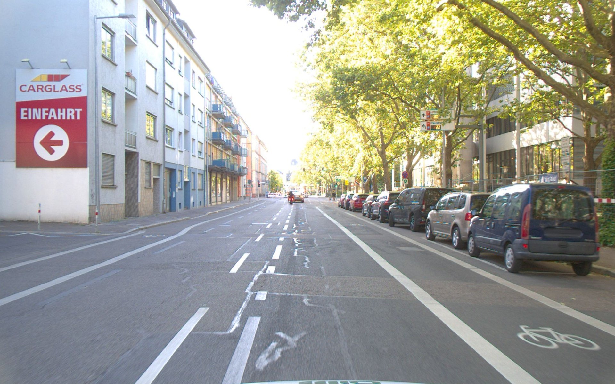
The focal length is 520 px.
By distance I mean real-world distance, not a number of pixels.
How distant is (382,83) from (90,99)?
16.0 metres

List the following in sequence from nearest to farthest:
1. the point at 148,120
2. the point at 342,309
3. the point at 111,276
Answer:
1. the point at 342,309
2. the point at 111,276
3. the point at 148,120

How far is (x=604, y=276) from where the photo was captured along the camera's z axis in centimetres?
1010

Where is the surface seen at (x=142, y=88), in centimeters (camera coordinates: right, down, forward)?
(-971, -547, 2944)

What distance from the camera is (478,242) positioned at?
1295cm

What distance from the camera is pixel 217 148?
57.7 metres

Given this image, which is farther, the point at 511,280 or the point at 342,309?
the point at 511,280

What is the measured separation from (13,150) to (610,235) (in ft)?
74.0

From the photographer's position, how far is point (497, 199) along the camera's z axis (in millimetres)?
11745

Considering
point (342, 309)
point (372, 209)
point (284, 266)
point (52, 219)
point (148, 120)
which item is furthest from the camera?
point (148, 120)

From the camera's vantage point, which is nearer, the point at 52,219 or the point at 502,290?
the point at 502,290

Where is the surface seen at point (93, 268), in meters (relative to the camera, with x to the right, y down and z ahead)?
(-4.35, 1.51, 10.25)

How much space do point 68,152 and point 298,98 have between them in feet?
116

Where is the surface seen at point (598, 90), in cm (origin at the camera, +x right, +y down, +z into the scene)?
(1135, -372, 2053)

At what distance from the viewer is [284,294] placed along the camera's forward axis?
7.64 meters

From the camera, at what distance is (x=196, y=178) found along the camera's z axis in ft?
148

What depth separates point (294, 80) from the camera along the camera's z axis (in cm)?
5241

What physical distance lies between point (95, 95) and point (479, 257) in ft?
58.5

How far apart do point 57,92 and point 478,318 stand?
2112cm

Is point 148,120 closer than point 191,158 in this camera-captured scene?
Yes

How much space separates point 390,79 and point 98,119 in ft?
50.6

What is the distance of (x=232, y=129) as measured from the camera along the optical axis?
6987 cm

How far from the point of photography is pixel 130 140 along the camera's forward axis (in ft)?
91.2
